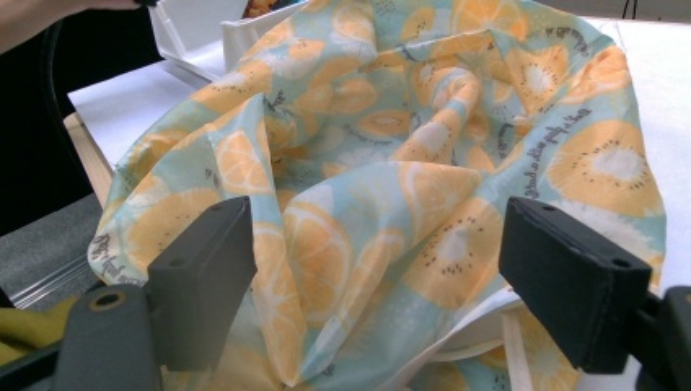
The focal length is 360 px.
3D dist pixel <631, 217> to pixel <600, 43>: 9 cm.
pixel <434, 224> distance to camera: 14 cm.
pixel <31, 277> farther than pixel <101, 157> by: 89 cm.
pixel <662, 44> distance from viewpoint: 33 cm.
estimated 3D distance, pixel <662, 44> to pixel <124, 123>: 55 cm.
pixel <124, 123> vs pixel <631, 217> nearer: Pixel <631, 217>.
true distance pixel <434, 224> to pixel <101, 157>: 35 cm.
